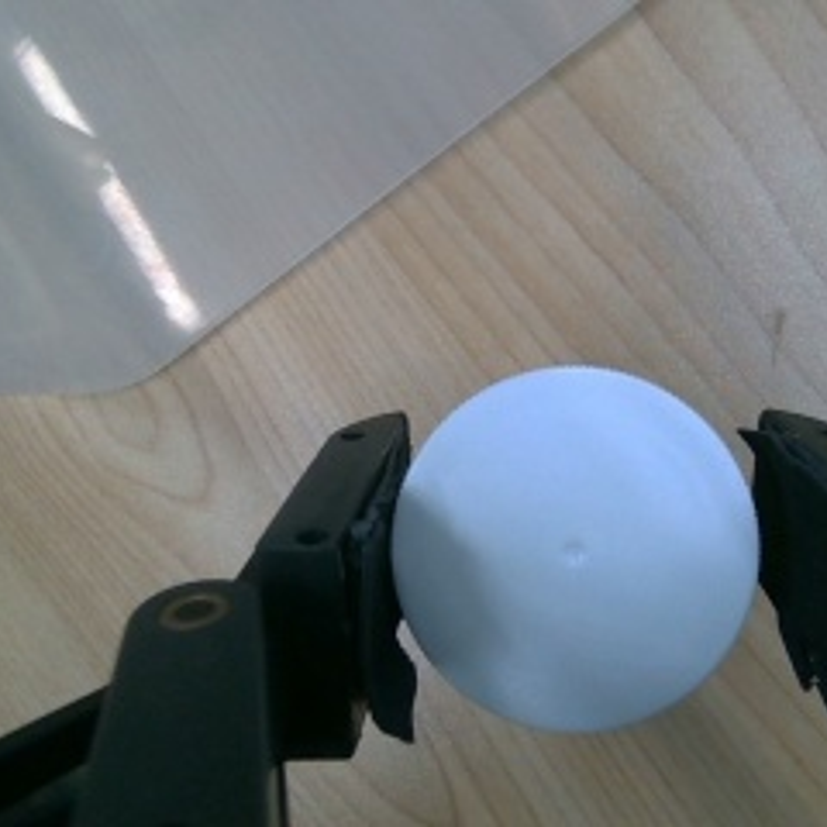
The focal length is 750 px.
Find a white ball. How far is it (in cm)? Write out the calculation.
Location: (577, 525)
Endpoints: (394, 549), (756, 549)
Size in pixels = 756 - 394 = 362 px
Actual size: about 3.4 cm
Depth = focal length * actual size / size in pixels = 750 * 3.4 / 362 = 7.0 cm
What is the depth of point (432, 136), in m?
0.14
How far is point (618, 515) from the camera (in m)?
0.07
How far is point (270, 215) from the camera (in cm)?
13.6
